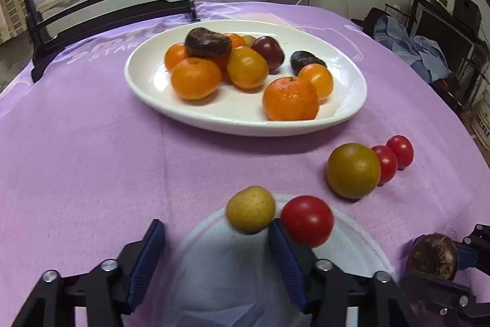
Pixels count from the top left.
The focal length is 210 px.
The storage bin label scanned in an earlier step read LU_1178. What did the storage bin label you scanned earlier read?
LU_1178
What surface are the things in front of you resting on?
A table with a purple cover
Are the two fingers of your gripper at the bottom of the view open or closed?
Open
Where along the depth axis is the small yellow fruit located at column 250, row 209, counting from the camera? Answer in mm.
109 mm.
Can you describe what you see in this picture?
A white plate of small round produce sits on a covered table, with more pieces lying nearby and black gripper fingers in the foreground.
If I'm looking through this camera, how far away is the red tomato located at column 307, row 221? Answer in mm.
101 mm.
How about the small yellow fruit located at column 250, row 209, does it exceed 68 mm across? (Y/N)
N.
